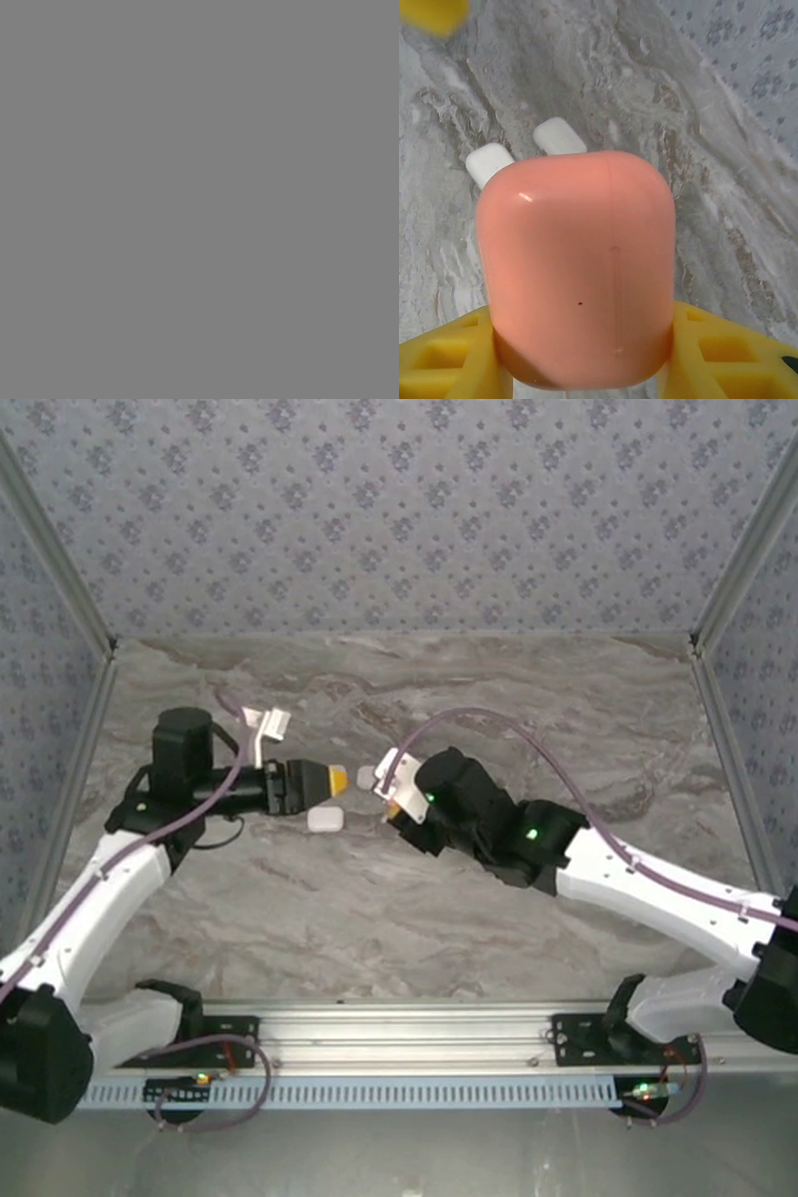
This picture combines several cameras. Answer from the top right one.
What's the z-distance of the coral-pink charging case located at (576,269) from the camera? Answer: 6.8 cm
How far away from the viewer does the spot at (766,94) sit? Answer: 52.7 cm
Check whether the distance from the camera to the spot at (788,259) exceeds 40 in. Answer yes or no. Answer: no
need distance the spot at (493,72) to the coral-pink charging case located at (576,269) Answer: 36.7 cm
